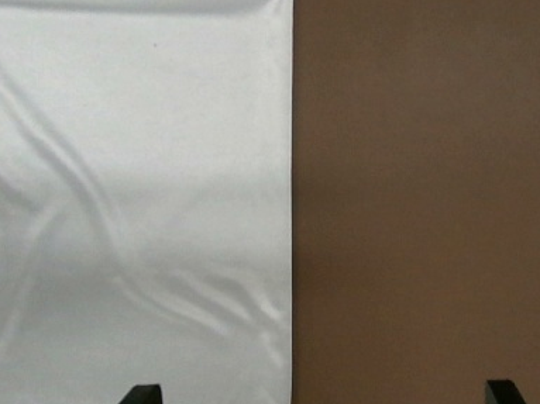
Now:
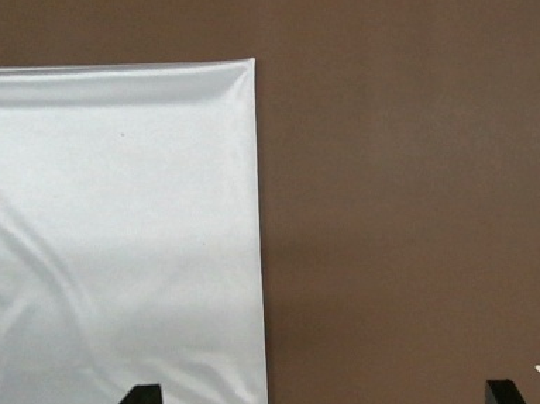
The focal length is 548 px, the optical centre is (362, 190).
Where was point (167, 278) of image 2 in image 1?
[196, 193]
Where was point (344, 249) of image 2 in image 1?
[375, 175]
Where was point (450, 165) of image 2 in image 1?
[487, 96]
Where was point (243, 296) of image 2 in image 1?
[272, 215]
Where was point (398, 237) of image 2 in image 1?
[429, 166]
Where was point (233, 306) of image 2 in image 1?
[261, 224]
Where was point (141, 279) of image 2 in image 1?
[171, 193]
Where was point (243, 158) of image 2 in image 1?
[278, 76]
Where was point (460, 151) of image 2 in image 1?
[498, 83]
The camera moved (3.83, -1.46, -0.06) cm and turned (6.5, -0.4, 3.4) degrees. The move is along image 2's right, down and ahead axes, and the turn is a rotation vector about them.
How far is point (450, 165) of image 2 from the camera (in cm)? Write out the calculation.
In image 1: (487, 96)
Lens distortion: small
Without the rotation = (487, 96) rotated by (-6.5, 0.4, -3.4) degrees = (485, 152)
Parallax in x = 485 - 450 = 35 px
Pixels from centre = 485 - 362 = 123 px
Depth = (focal length * move right - pixels from centre * move ahead) / parallax = (548 * 3.83 - 123 * (-0.06)) / 35 = (2098.84 - (-7.38)) / 35 = 2106.22 / 35 = 60.2 cm
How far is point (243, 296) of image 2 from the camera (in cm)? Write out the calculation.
In image 1: (272, 215)
Lens distortion: small
Without the rotation = (272, 215) rotated by (-6.5, 0.4, -3.4) degrees = (278, 283)
Parallax in x = 278 - 243 = 35 px
Pixels from centre = 278 - 362 = -84 px
Depth = (focal length * move right - pixels from centre * move ahead) / parallax = (548 * 3.83 - (-84) * (-0.06)) / 35 = (2098.84 - 5.04) / 35 = 2093.8 / 35 = 59.8 cm
